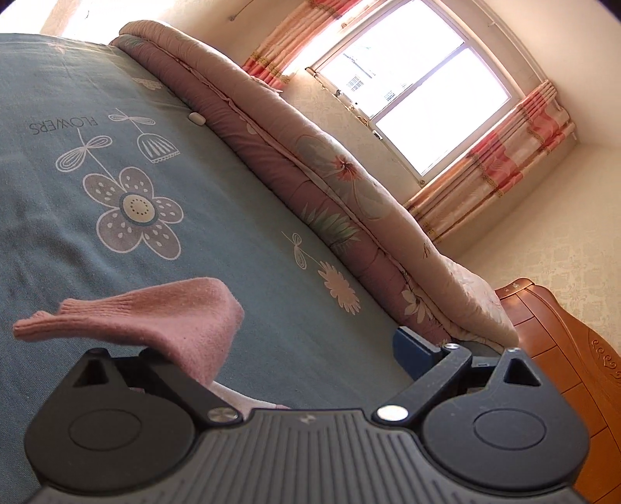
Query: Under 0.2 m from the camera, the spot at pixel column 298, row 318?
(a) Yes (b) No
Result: (b)
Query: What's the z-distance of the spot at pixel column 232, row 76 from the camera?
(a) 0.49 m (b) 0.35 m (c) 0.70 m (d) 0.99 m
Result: (c)
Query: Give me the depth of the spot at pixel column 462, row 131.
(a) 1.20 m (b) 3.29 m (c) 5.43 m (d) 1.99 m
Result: (d)
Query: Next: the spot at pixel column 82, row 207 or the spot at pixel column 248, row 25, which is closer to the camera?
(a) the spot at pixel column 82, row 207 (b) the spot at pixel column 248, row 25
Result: (a)
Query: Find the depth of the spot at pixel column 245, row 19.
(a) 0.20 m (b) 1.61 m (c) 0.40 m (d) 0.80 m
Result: (b)
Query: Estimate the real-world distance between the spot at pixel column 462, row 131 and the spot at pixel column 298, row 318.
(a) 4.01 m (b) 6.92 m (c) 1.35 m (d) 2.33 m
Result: (d)
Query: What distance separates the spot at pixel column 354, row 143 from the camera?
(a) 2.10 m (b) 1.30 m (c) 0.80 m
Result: (a)
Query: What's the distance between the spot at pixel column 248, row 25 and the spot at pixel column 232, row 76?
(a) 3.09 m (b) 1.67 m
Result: (b)
